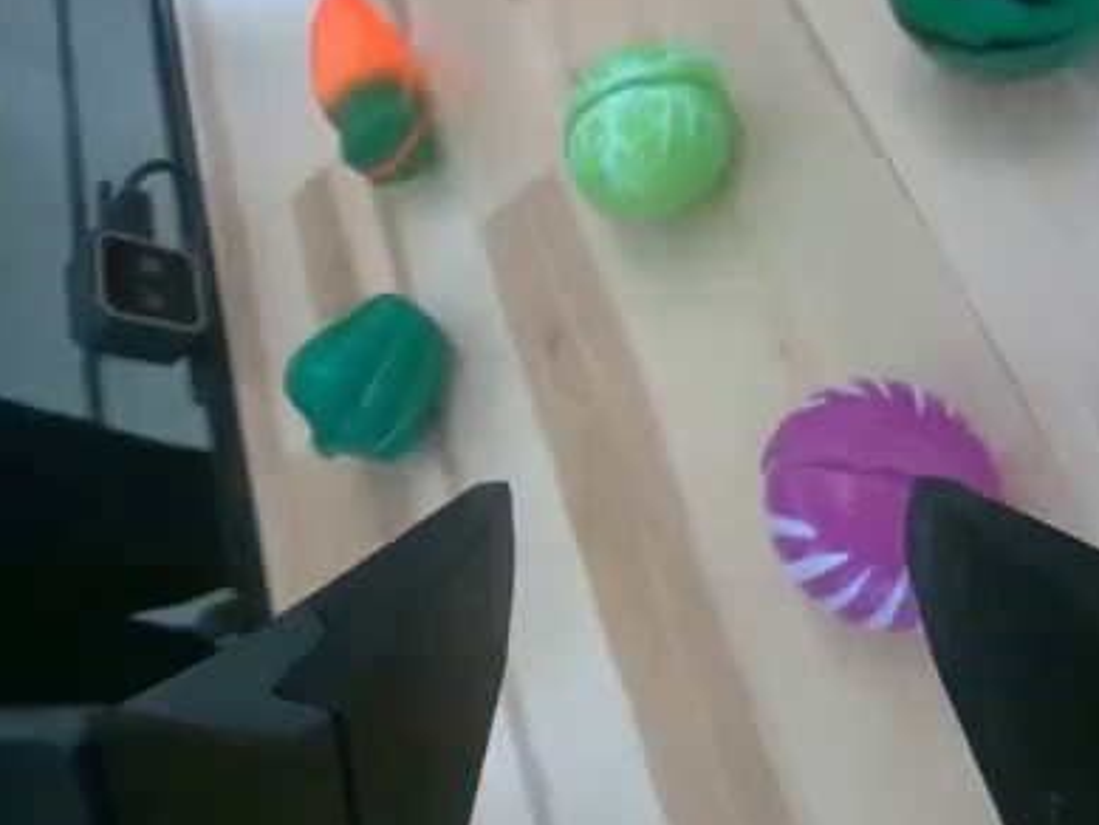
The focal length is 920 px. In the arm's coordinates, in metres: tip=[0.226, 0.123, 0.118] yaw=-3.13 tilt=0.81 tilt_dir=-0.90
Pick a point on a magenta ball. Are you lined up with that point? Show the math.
Magenta ball: at (877, 433)
Going straight down, the gripper lands at: (970, 548)
Offset right in the image: about -0.008 m
Offset up in the image: about 0.023 m
Image right, in the arm's axes = (cos(yaw), sin(yaw)) = (cos(-3.13), sin(-3.13)) = (-1.000, -0.012)
Image up, in the arm's axes = (-sin(yaw), cos(yaw)) = (0.012, -1.000)
Move = offset right * image right + offset up * image up = -0.008 * (-1.000, -0.012) + 0.023 * (0.012, -1.000) = (0.008, -0.023) m
Target = tip + move = (0.226, 0.123) + (0.008, -0.023) = (0.234, 0.100) m
Length of the move = sqrt(0.008^2 + (-0.023)^2) = 0.024 m
Lined up (within 0.02 m)? 0.024 >= 0.02, so no
